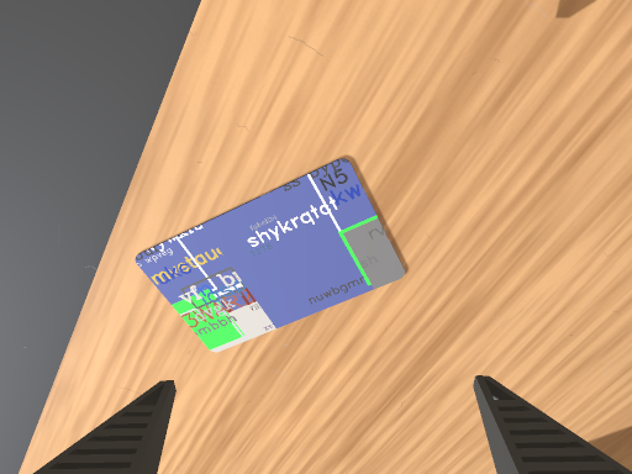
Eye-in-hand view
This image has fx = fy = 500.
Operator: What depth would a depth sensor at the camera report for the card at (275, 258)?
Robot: Around 18.4 centimetres
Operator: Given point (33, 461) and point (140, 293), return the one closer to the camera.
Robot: Point (140, 293)
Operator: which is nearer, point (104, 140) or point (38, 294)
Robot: Point (104, 140)
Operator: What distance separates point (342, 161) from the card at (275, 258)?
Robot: Around 4.5 centimetres
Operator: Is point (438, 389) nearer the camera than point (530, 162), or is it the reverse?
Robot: Point (530, 162)
